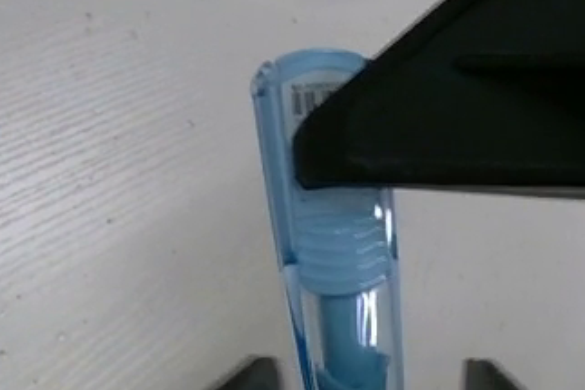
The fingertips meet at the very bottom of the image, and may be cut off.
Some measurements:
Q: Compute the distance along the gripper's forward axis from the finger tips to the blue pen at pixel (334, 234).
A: 2 cm
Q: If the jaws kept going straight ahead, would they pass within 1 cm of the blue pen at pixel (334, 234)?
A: no
